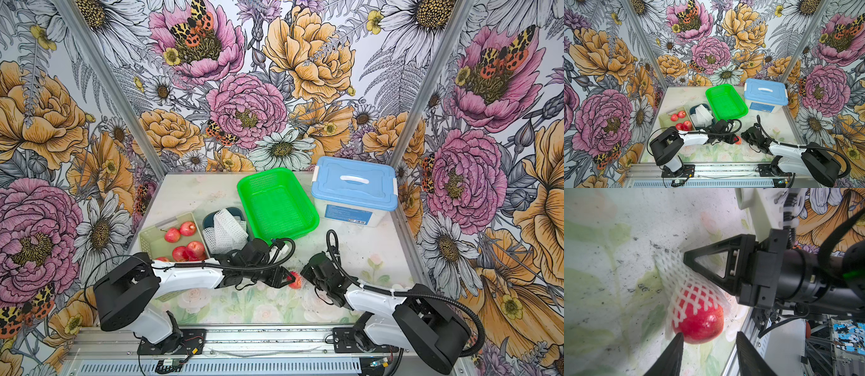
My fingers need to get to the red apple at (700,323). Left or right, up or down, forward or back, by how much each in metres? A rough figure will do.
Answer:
0.01 meters to the left / 0.01 meters up / 0.01 meters forward
